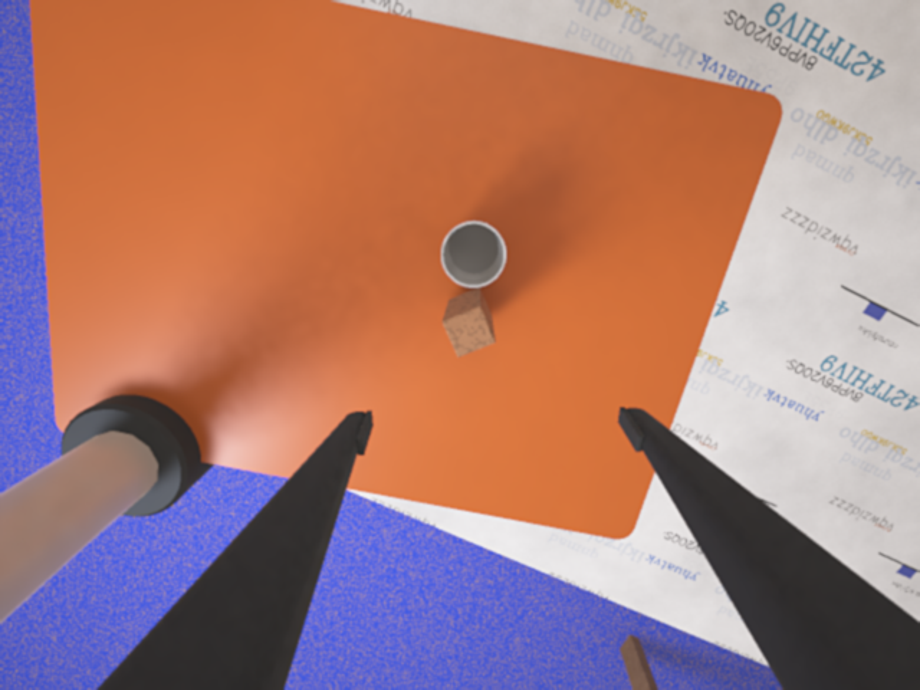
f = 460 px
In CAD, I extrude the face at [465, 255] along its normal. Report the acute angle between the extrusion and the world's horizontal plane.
approximately 90°
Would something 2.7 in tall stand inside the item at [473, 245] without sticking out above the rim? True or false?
false
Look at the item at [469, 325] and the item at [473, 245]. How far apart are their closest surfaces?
approximately 0.3 in
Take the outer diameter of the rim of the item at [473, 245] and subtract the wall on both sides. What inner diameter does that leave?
approximately 1.3 in
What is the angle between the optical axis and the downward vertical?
approximately 16°
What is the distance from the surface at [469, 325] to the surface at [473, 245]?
approximately 2.7 in
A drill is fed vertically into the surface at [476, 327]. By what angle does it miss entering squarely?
approximately 0°
